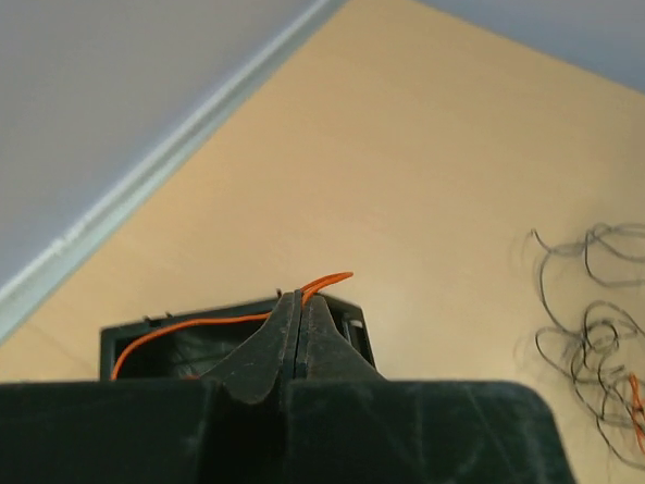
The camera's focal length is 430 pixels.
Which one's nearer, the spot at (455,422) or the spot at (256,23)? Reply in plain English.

Out of the spot at (455,422) and the spot at (256,23), closest to the camera is the spot at (455,422).

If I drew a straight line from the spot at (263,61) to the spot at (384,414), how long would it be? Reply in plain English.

A string stretched from the spot at (263,61) to the spot at (384,414) would measure 533 millimeters.

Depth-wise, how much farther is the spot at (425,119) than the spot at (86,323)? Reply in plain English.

With the spot at (86,323) set to zero depth, the spot at (425,119) sits at 142 millimeters.

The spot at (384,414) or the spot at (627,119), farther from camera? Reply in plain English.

Checking the spot at (384,414) against the spot at (627,119), the farther from the camera turns out to be the spot at (627,119).

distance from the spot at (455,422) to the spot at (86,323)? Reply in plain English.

Measured point to point, the spot at (455,422) and the spot at (86,323) are 370 millimeters apart.

